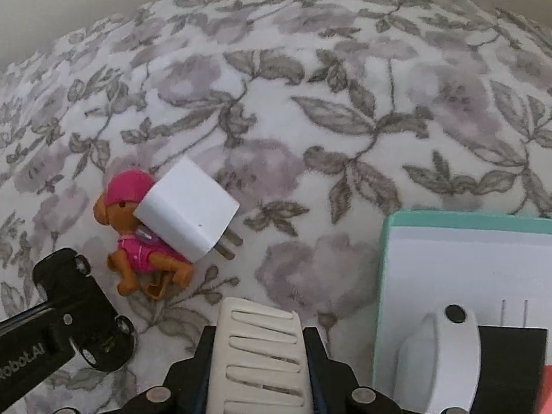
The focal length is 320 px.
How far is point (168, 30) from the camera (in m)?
0.280
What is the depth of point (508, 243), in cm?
13.7
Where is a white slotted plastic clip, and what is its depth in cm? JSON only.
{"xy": [257, 385], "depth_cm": 8.9}
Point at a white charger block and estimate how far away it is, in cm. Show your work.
Location: (186, 208)
Edges: (156, 183), (220, 236)
Apparent size = sqrt((220 - 156)^2 + (236 - 183)^2) = 83 px
True size ≈ 4.1 cm
Distance from the camera = focal length * true size / apparent size = 320 * 4.1 / 83 = 15.8 cm
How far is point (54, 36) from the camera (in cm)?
39.7
